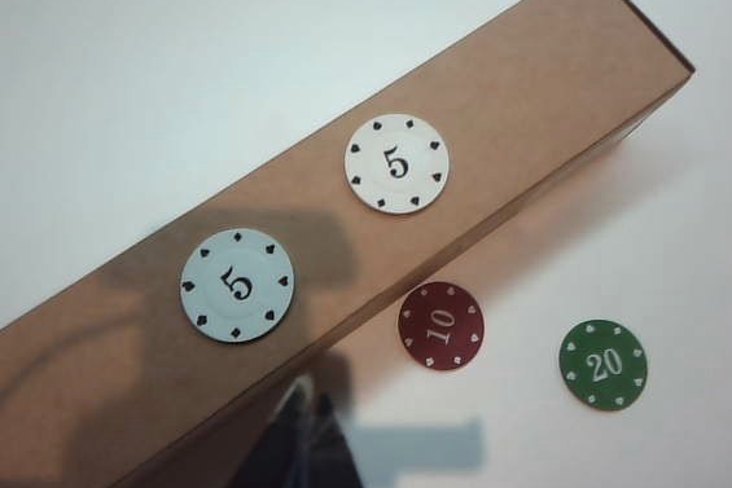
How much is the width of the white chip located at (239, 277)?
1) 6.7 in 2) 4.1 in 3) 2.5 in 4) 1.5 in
4)

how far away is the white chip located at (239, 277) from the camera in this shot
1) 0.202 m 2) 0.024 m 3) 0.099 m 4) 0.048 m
1)

